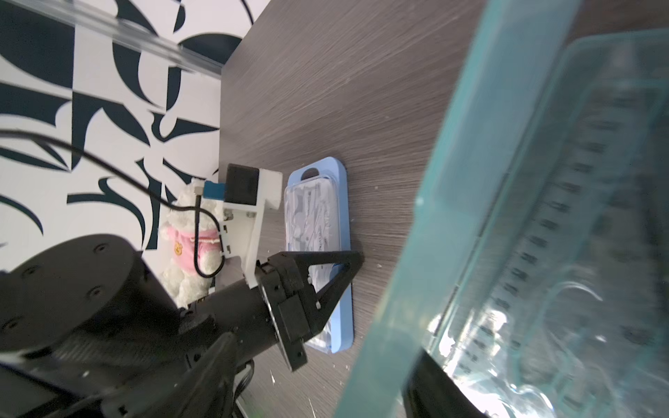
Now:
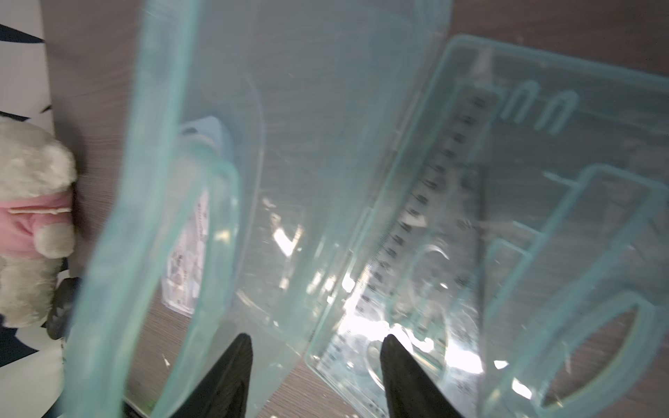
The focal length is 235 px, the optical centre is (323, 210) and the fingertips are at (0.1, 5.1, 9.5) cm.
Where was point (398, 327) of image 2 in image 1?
[530, 391]
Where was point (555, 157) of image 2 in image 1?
out of view
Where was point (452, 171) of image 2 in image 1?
[592, 188]
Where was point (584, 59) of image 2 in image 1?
out of view
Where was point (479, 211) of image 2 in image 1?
[647, 236]
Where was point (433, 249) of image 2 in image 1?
[575, 287]
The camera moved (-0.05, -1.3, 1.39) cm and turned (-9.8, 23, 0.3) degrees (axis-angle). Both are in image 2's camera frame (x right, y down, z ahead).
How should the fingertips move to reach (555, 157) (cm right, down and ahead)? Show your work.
Match in image 1: out of view, so can't triangulate
Depth by eye: about 12.9 cm
Right of the camera: about 12.8 cm
Down from the camera: about -2.7 cm
Offset = (right, down, depth) - fingertips = (12.8, -2.7, 12.9) - (0.1, 5.1, 9.5) = (12.7, -7.8, 3.4) cm
Between the fingers? no
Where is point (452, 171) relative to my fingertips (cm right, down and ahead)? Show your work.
Match in image 1: (592, 188)
Lens distortion: small, but non-square pixels can throw off triangulation
Depth by eye: about 15.2 cm
Right of the camera = (x - centre x) * depth / focal length = (452 - 323) * 15.2 / 235 = 8.3 cm
Down from the camera = (y - centre y) * depth / focal length = (171 - 210) * 15.2 / 235 = -2.5 cm
Offset = (right, down, depth) - fingertips = (8.3, -2.5, 15.2) - (0.1, 5.1, 9.5) = (8.2, -7.6, 5.7) cm
Between the fingers? no
